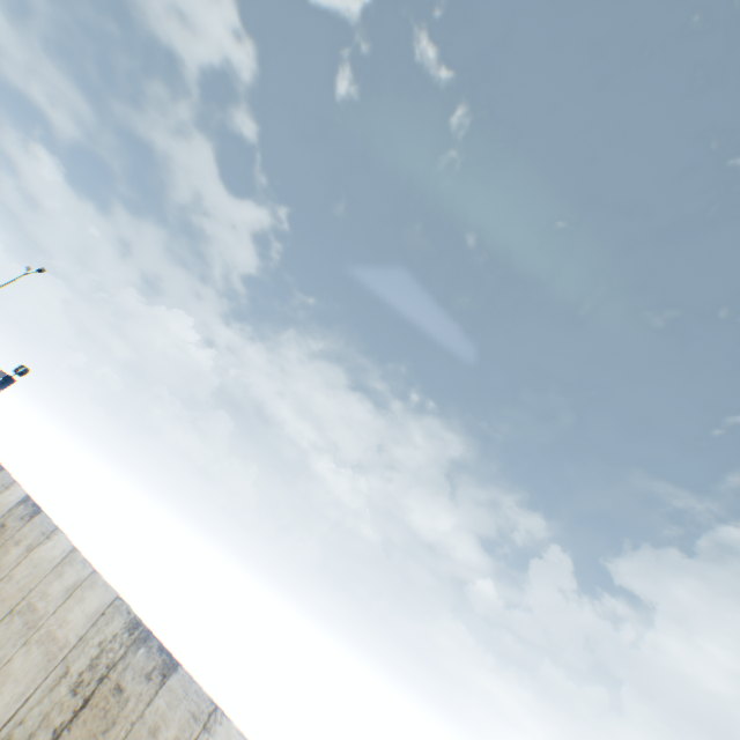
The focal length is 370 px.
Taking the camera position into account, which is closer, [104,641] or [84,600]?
[104,641]

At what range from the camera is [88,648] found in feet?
25.3

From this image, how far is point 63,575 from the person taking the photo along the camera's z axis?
915cm

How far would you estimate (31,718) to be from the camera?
23.0 ft

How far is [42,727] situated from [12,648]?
7.37 feet

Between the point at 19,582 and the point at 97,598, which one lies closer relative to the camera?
the point at 97,598

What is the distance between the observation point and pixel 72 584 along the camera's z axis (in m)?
8.90

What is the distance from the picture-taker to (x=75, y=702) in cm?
702

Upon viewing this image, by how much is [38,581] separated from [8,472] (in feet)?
18.8

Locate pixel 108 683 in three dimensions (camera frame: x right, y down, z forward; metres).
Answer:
(-5.03, 6.04, 7.11)

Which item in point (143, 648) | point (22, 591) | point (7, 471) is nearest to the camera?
point (143, 648)

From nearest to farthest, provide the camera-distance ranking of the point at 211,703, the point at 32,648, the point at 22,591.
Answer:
1. the point at 211,703
2. the point at 32,648
3. the point at 22,591

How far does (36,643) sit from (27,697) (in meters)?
1.04

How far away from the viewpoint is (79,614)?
829 cm

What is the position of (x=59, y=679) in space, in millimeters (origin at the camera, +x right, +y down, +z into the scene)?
(-6204, 6181, 7395)

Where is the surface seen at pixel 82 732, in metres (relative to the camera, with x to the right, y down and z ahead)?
(-5.15, 6.50, 6.64)

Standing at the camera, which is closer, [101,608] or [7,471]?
[101,608]

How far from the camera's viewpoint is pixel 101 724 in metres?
6.66

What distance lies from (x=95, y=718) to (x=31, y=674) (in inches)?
83.4

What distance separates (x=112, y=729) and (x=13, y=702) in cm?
259

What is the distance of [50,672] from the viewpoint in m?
7.54

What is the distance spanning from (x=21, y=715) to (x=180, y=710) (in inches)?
137

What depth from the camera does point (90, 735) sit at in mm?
6570
